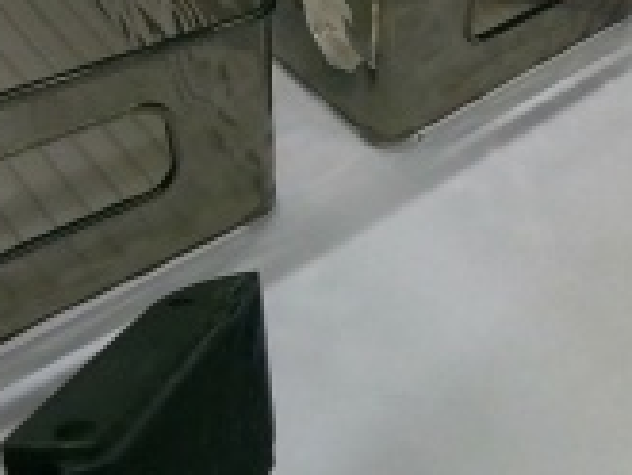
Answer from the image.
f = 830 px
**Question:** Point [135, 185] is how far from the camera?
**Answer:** 27.5cm.

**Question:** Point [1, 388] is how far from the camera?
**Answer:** 23.3cm.

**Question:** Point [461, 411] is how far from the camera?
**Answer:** 22.5cm.

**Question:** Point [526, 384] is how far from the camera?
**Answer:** 23.0cm.

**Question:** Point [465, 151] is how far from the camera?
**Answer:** 28.9cm.

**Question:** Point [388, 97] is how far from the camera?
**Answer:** 27.3cm.

